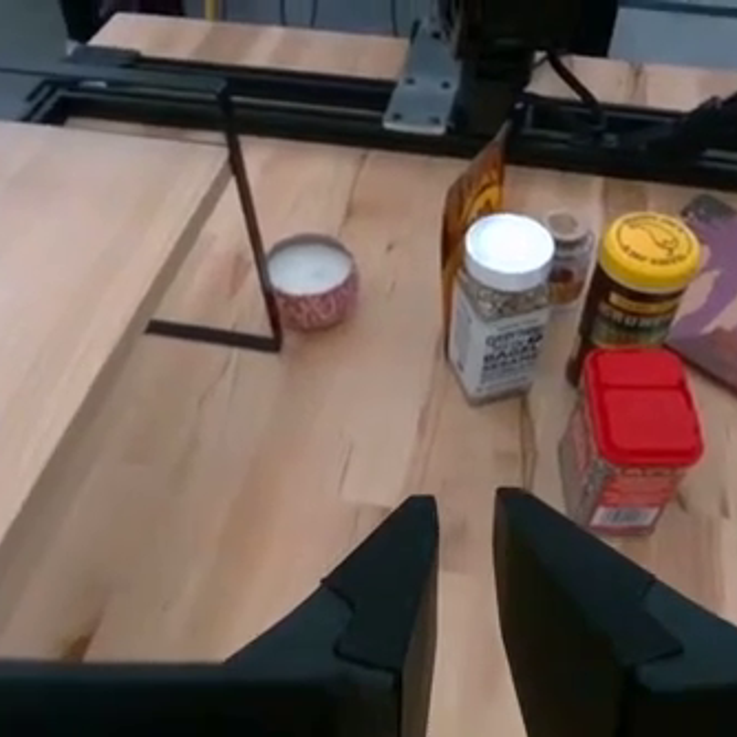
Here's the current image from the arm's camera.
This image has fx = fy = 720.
If the photo were rotated 360 degrees, which side would the red-topped tin near x=632, y=442 end up on, right or left?
right
For someone standing opposite the camera and facing it, is the yellow-topped jar near x=652, y=250 to their left or right of the white-topped jar near x=499, y=296?
left
If the robot visits the white-topped jar near x=499, y=296 first and then the yellow-topped jar near x=652, y=250, which way does it travel between them, right or left?
right
